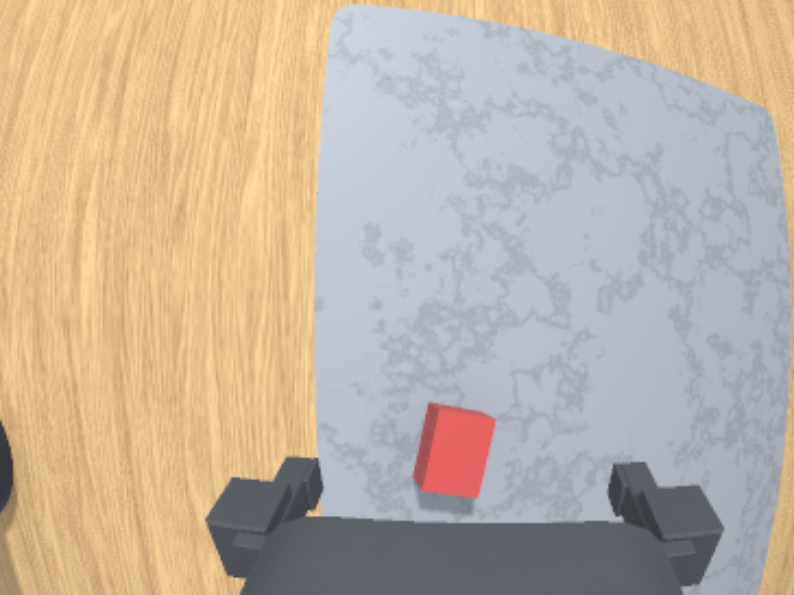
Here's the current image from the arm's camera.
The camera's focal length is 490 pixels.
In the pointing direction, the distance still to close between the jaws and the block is 61 mm.
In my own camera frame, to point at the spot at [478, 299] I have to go up.
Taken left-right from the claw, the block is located 7 mm left.
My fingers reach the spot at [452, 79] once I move 10 mm left, 161 mm up and 156 mm forward.
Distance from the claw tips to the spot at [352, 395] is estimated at 99 mm.
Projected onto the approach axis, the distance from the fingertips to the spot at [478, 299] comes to 116 mm.
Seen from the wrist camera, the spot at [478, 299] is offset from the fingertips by 6 mm right.
